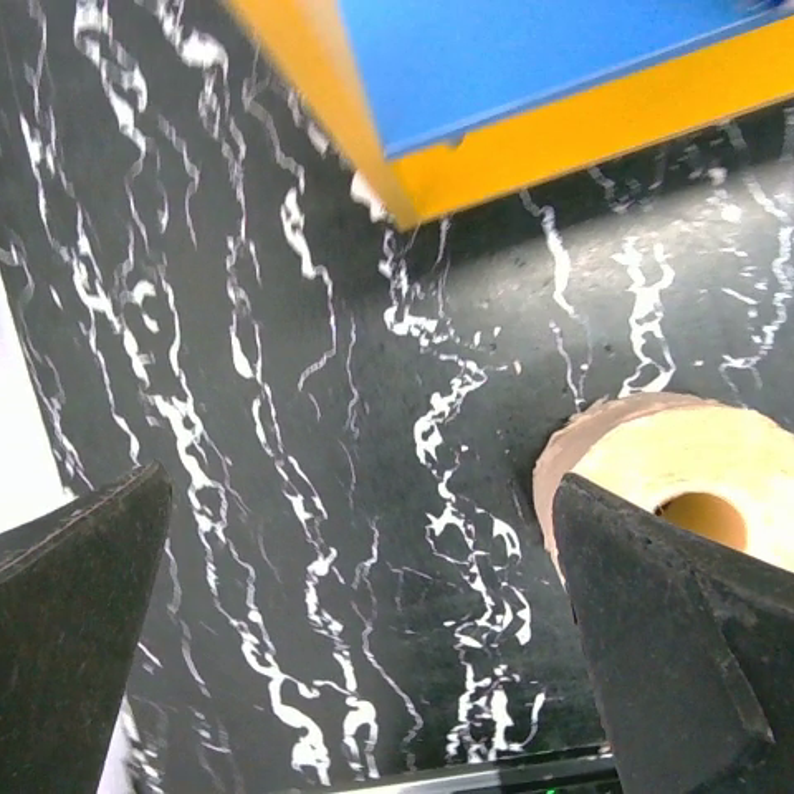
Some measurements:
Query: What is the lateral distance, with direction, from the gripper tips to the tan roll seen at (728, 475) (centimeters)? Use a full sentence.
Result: Relative to the jaws, the side-to-side position of the tan roll seen at (728, 475) is 15 cm right.
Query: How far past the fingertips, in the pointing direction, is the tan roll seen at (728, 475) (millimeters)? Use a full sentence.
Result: Measured along the approach axis, the fingertips are short of the tan roll seen at (728, 475) by 64 mm.
